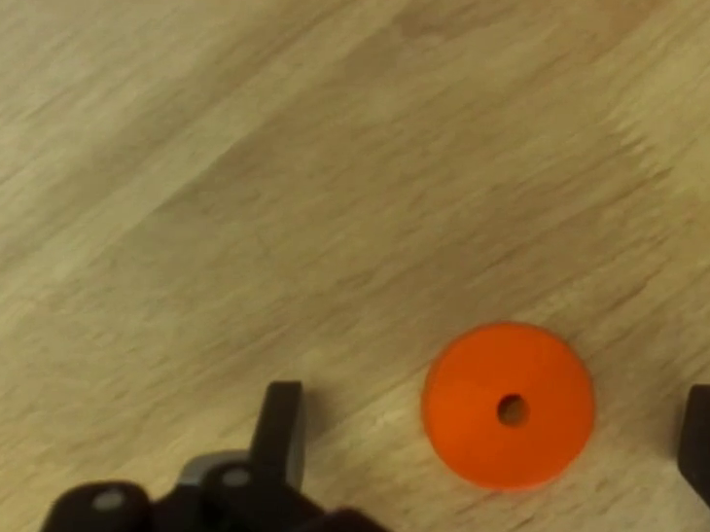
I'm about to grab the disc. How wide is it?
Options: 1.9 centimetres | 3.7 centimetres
3.7 centimetres
